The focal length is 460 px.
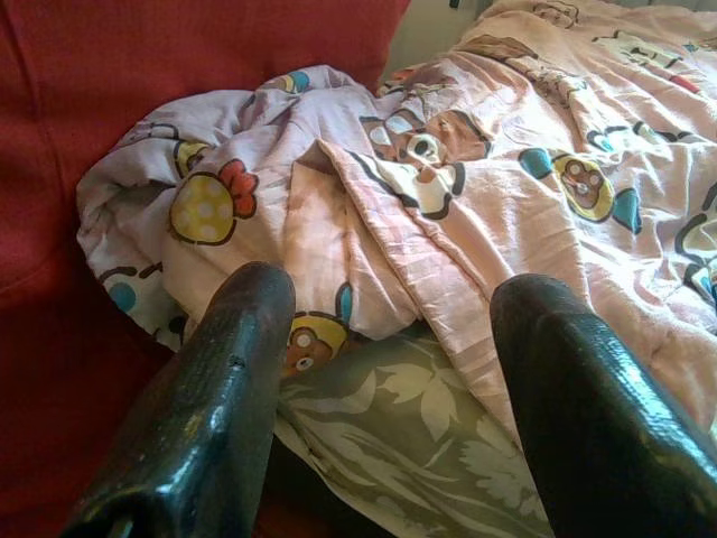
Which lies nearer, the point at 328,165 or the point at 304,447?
the point at 328,165

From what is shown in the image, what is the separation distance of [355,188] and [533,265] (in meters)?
0.161

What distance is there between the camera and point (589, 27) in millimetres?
1059

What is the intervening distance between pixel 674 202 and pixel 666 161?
0.152 ft

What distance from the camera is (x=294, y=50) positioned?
0.583 metres

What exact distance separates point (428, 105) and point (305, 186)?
361 mm

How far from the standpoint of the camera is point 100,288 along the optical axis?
0.456 meters

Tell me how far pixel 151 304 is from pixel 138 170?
0.408ft

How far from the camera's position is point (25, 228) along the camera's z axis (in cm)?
37.9

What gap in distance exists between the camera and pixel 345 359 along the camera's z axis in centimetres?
38.1

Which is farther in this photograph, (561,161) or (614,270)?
(561,161)

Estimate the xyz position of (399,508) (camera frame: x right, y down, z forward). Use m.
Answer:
(0.035, 0.234, 0.442)

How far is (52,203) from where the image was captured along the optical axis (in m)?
0.396

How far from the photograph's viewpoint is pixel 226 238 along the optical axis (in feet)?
1.233

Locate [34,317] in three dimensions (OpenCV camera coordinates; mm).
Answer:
(-303, 44, 412)

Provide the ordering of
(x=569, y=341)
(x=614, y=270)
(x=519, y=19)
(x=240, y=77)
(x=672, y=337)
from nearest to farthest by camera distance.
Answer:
(x=569, y=341), (x=672, y=337), (x=614, y=270), (x=240, y=77), (x=519, y=19)

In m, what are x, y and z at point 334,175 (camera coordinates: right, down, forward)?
(-0.026, -0.085, 0.407)

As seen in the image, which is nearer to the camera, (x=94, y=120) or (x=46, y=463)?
(x=94, y=120)

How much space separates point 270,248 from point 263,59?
30.9cm

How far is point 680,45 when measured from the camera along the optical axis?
3.307 ft

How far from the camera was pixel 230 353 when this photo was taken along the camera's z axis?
0.210 feet

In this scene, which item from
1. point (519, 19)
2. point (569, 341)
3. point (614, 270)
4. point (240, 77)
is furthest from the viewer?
point (519, 19)

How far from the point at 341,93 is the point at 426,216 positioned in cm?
28.3
